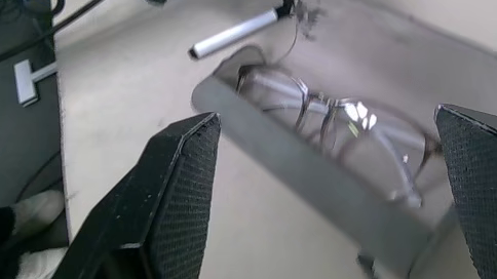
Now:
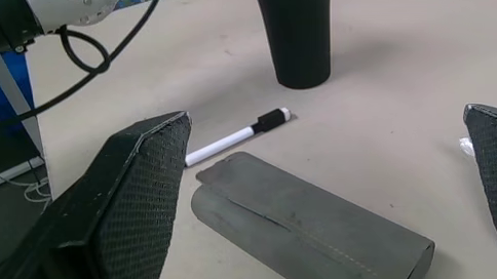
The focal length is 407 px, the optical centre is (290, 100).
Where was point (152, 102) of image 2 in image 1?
out of view
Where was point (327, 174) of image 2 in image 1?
[361, 70]
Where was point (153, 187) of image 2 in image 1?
on the gripper
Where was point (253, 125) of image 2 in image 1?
[277, 8]
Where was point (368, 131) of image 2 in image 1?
[419, 17]
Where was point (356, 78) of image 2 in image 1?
out of view
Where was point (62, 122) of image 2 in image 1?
[75, 5]
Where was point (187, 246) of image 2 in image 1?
hidden
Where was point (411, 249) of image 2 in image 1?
hidden
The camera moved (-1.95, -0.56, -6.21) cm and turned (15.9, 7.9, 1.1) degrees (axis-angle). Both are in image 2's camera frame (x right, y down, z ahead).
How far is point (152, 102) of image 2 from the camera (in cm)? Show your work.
Same point in image 1: out of view, so can't triangulate
Depth ~ 44.8 cm
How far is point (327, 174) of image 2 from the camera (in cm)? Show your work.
Same point in image 1: (361, 70)
Lens distortion: small
With the camera's turn undone = (361, 70) rotated by (-15.9, -7.9, -1.1) degrees = (305, 183)
Shift in x = 305 - 327 = -22 px
Pixels from centre = 305 - 290 = 15 px
Depth = (focal length * move right - pixels from centre * move ahead) / shift = (407 * (-1.95) - 15 * (-6.21)) / (-22) = (-793.65 - (-93.15)) / (-22) = -700.5 / (-22) = 31.8 cm
